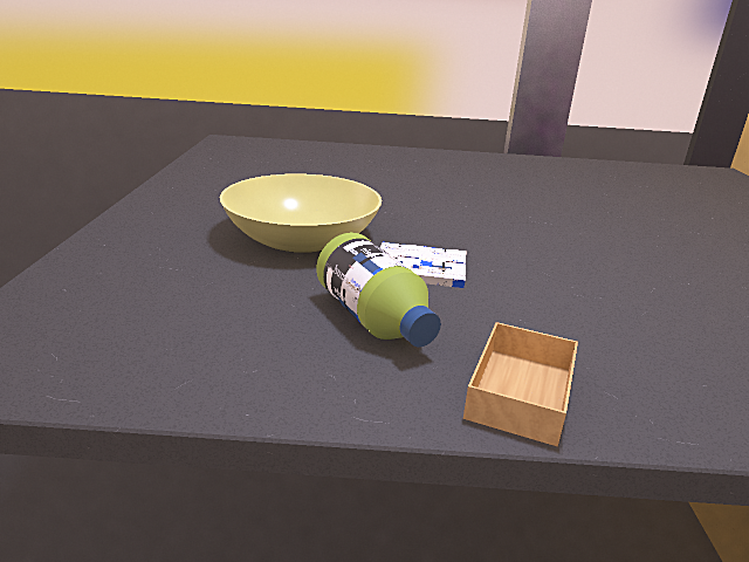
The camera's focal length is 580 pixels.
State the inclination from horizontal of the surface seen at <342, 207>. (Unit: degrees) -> 46
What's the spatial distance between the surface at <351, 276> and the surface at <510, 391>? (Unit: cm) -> 16
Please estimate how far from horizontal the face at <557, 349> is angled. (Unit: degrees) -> 90
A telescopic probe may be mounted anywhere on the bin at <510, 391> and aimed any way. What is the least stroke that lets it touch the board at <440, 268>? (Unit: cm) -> 11
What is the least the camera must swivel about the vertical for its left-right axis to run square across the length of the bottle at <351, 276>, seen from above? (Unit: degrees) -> 31
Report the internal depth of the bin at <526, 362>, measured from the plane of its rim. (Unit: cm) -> 3
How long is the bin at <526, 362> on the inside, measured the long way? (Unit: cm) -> 9
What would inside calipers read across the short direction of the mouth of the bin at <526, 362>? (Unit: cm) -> 6
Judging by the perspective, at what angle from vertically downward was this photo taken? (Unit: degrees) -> 64
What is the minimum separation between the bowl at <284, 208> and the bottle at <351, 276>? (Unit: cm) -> 5
